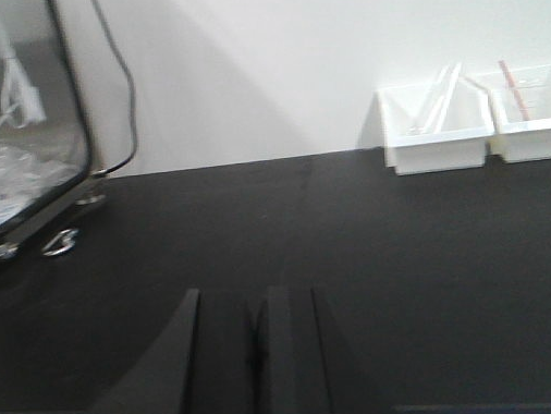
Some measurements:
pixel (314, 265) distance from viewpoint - 62.0 cm.
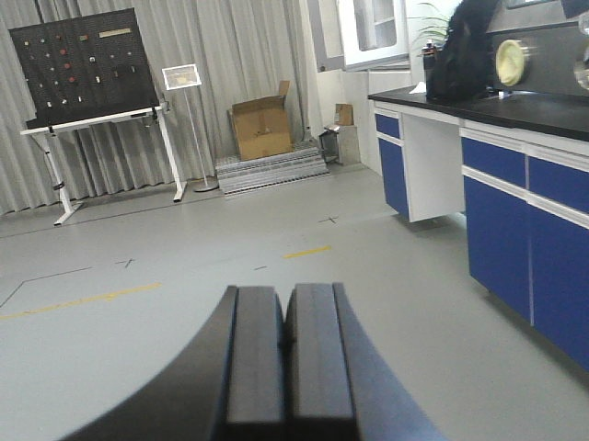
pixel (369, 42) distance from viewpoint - 266.1 cm.
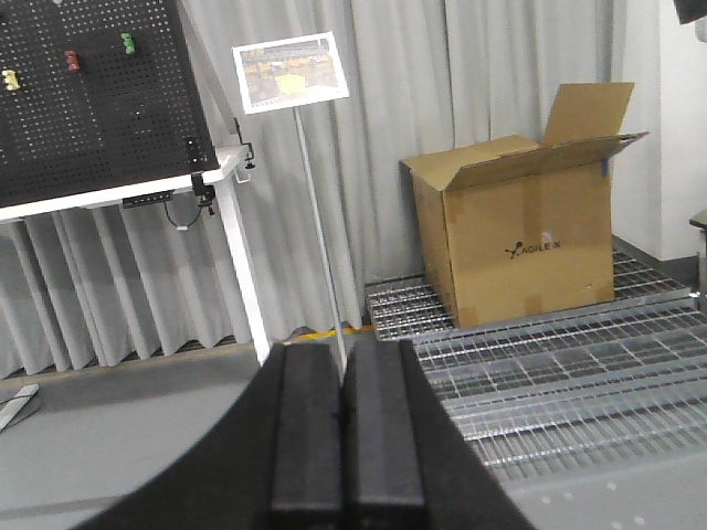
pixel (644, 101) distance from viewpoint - 207.9 cm.
